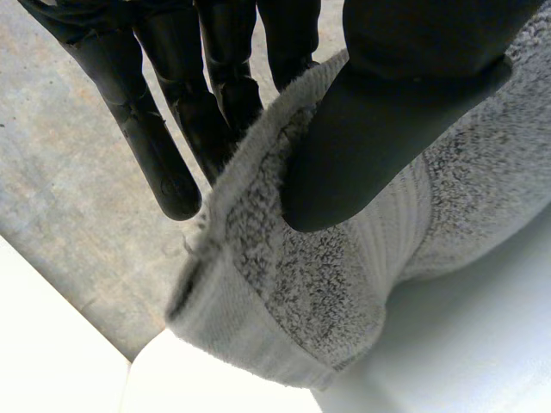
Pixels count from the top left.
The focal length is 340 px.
Who is nearer to the camera, the surface at (21, 348) or the surface at (28, 261)?
The surface at (21, 348).
hey which is further back, the surface at (21, 266) or the surface at (144, 279)
The surface at (144, 279).
900 millimetres: is the surface at (34, 124) farther than that from the camera? Answer yes or no.
No.
distance from camera to the surface at (96, 330)?
636 millimetres.
How much distance separates the camera from the surface at (65, 168)?
603 millimetres.
Distance between the surface at (21, 348) and the surface at (21, 266) please
175 millimetres.
